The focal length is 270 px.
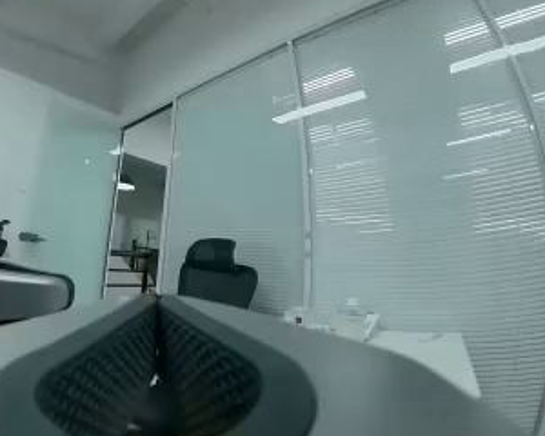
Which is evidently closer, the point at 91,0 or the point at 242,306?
the point at 242,306

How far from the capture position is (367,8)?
53.06 inches

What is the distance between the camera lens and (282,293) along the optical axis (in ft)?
4.91

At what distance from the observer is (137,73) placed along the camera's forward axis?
8.046ft

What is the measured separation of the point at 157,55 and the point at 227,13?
3.071ft

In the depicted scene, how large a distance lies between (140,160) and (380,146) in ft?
7.63

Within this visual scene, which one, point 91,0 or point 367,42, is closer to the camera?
point 367,42

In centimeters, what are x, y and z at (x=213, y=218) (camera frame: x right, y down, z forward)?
(-37.1, 1.1, 177.1)

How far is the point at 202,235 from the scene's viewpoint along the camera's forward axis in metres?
1.79

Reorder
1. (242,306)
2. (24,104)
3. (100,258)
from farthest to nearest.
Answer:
(100,258) > (24,104) > (242,306)

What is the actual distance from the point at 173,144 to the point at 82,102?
3.937 feet

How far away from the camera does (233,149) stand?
174.5 centimetres

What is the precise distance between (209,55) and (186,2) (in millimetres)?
885

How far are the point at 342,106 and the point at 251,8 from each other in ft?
3.65

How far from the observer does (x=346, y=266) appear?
1374mm

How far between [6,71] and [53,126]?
70.5 cm

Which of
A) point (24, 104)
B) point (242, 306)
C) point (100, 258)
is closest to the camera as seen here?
point (242, 306)

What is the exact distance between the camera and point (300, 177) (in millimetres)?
1516

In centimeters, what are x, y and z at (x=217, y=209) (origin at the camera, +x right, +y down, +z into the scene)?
(-34.7, -4.8, 176.5)

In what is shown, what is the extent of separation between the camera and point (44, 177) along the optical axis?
1.81 meters

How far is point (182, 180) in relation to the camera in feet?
6.37

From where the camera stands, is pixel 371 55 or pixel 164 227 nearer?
pixel 371 55

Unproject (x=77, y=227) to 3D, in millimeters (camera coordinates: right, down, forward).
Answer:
(-1749, 160, 2111)
